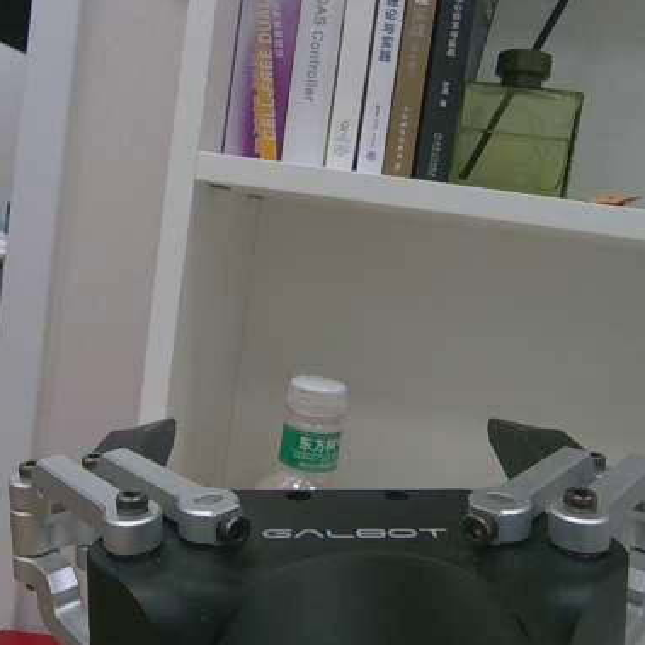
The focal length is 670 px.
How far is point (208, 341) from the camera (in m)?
0.525
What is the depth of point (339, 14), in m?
0.459
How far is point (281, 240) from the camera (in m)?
0.654
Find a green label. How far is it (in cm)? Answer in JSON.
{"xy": [308, 451], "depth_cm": 44.2}
